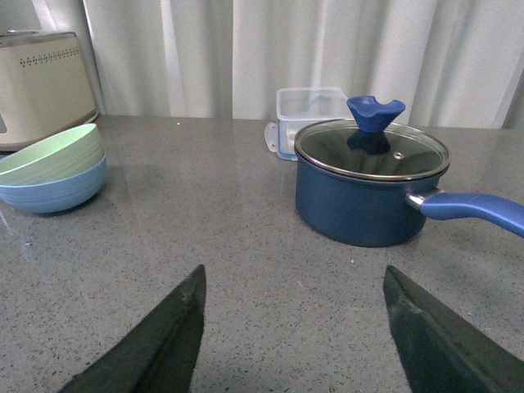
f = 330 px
**What's the approach-axis offset to the green bowl at x=74, y=151 from the fingertips? Use millimeters.**
283 millimeters

**Forward distance along the tool axis, fingertips to the blue bowl at x=62, y=194? Use millimeters.**
262 millimeters

**do i go right to grab the blue bowl at x=62, y=194? Yes or no?**
No

